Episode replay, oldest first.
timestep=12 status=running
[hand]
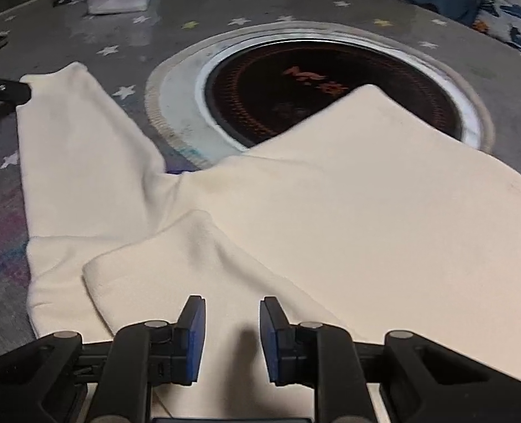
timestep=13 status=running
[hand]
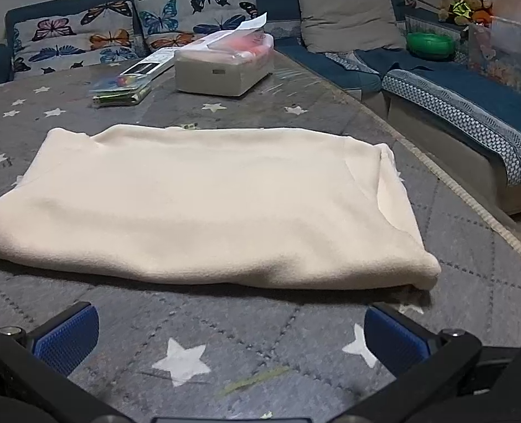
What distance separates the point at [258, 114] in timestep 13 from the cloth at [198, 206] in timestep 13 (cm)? approx. 20.8 centimetres
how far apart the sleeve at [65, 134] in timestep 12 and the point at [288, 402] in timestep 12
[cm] approx. 25.7 centimetres
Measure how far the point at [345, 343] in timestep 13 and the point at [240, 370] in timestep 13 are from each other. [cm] approx. 5.3 centimetres
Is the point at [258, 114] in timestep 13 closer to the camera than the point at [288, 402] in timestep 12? no
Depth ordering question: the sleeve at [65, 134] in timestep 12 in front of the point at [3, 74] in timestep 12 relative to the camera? yes
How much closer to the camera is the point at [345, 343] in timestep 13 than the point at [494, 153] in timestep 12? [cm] 11.7 centimetres
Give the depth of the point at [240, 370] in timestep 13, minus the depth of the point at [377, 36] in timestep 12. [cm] -28.4 centimetres
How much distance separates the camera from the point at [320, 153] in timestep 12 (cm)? approx. 28.5 centimetres
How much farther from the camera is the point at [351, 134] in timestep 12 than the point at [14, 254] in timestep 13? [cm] 8.8 centimetres
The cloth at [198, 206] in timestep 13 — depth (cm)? approx. 24.2 centimetres
